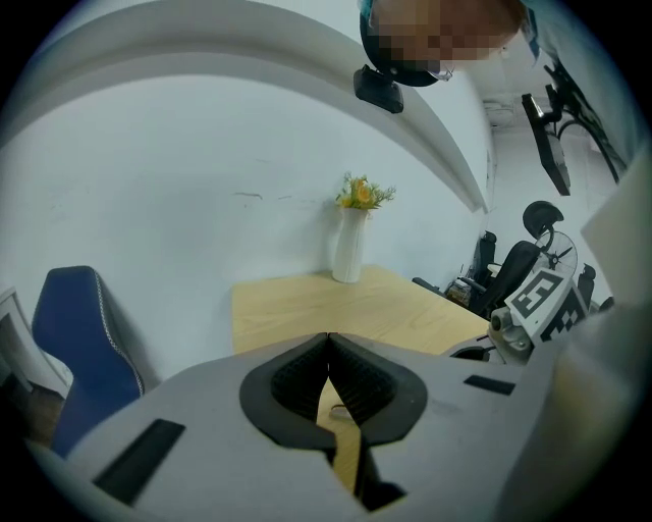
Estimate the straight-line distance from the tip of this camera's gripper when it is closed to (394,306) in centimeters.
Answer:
36.9

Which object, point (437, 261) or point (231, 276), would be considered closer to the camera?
point (231, 276)

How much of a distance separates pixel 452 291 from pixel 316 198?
2.195m

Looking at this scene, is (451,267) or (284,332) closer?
(284,332)

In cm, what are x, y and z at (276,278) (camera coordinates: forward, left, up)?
(50.6, 16.5, -6.3)

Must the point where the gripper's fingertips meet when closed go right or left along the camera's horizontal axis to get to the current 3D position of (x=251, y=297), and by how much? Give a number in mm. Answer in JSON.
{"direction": "left", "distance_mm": 211}

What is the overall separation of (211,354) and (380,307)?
64.8cm

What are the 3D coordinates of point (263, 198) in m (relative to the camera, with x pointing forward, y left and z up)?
(0.418, 0.183, 0.184)

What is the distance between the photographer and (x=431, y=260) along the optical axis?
3.762ft

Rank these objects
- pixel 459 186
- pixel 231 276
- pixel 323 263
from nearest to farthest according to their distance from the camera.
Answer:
1. pixel 231 276
2. pixel 323 263
3. pixel 459 186

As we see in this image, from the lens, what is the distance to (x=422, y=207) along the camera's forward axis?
850mm

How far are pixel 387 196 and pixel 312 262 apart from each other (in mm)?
349

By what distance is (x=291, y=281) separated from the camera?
0.500 m

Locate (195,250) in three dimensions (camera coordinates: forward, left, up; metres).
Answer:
(0.362, 0.372, 0.029)

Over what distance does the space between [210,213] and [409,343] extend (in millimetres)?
588

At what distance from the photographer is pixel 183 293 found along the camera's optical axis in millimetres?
372

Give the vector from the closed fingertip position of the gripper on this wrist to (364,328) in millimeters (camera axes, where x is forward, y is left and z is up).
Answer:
(209, -79, -99)

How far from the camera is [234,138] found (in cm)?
31.9

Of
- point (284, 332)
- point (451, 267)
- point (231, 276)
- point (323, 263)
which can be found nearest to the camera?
point (284, 332)

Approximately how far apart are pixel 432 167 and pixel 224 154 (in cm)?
114.2

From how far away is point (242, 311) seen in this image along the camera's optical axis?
33.5cm

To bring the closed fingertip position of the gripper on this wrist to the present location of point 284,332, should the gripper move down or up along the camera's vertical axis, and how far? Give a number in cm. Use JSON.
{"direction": "down", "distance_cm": 9.5}

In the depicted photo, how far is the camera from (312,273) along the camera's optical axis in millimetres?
579

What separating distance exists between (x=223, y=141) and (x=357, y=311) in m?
0.582

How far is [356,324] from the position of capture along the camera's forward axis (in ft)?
1.086

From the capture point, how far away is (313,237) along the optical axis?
54.3cm

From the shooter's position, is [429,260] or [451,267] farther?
[451,267]
